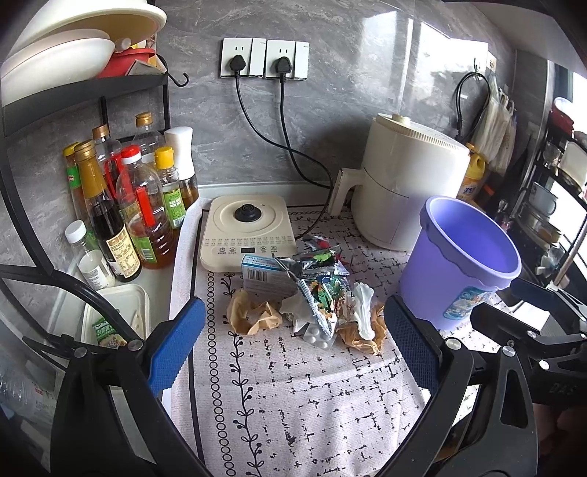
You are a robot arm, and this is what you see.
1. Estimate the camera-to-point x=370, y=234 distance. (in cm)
45.0
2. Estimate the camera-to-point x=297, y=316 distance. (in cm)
28.7
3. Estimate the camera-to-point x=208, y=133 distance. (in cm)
42.7
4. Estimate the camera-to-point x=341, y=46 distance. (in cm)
35.1
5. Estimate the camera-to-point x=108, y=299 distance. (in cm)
27.3
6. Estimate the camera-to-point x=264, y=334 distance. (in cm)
29.6
